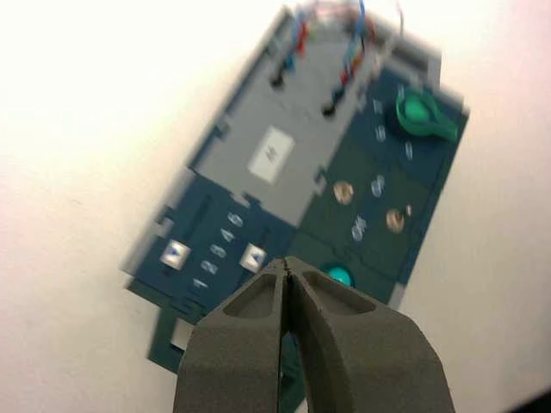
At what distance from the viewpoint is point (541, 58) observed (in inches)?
21.42

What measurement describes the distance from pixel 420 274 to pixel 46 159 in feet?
1.369

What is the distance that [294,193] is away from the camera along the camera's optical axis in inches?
13.07

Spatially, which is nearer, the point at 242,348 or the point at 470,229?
the point at 242,348

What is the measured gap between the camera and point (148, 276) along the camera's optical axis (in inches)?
11.32

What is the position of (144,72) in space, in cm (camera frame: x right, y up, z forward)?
(-14.8, 15.1, 41.4)

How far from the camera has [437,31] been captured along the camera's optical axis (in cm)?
51.7

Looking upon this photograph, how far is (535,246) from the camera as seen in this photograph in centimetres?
46.1

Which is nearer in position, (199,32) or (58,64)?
(58,64)

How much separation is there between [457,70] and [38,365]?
59.2 cm

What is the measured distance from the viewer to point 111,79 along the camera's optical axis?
1.325 ft

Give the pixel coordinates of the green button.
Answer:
(340, 275)

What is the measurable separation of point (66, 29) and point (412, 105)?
380mm

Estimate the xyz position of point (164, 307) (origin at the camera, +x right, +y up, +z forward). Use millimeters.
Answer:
(-86, -79, 285)

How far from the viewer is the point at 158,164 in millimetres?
394

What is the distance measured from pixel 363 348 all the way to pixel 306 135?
0.301 meters

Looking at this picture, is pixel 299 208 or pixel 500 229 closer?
pixel 299 208

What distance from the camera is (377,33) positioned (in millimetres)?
395
